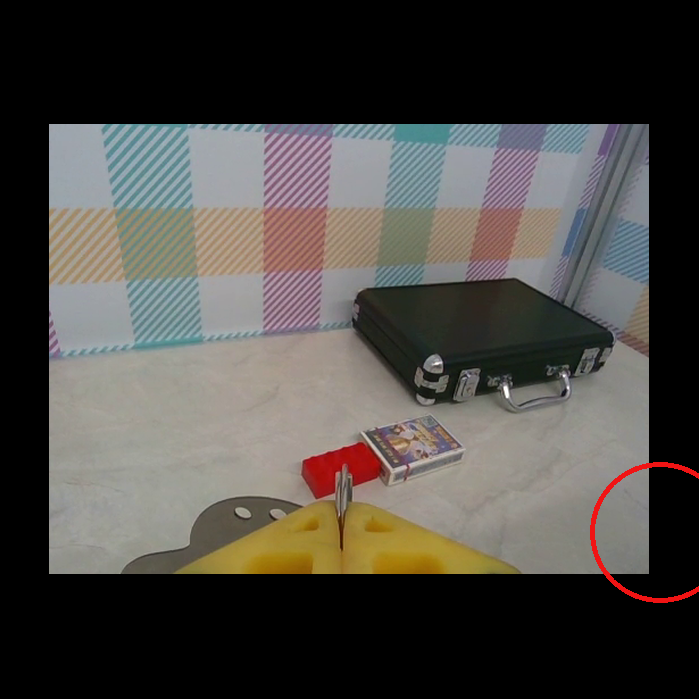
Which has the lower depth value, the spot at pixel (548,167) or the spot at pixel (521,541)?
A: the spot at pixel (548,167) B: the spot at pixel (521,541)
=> B
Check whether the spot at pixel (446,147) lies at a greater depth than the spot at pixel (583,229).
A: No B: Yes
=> A
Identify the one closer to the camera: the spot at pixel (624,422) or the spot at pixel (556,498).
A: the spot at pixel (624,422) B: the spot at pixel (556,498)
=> B
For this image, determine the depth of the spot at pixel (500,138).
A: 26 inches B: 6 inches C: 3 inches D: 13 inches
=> A
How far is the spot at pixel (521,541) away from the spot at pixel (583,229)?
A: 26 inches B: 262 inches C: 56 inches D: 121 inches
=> A
